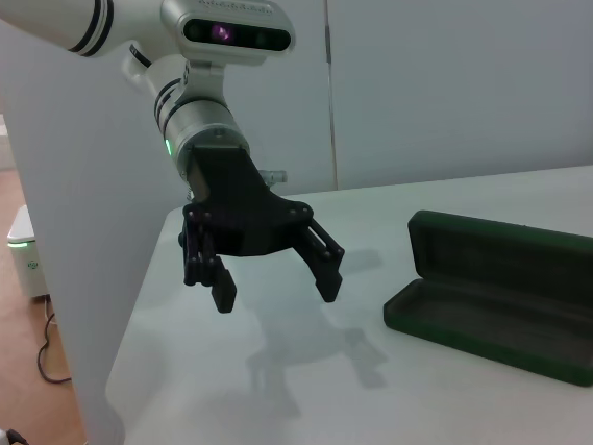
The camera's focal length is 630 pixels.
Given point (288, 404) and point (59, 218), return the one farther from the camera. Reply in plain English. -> That would be point (59, 218).
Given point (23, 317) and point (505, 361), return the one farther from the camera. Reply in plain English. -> That would be point (23, 317).
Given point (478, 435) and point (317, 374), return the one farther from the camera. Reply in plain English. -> That would be point (317, 374).
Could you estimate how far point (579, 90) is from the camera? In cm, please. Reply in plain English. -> About 82.3cm from the camera.
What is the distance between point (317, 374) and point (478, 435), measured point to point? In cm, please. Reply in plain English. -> Close to 11.8cm.
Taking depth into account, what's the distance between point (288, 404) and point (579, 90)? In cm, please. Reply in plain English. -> Around 61.8cm.
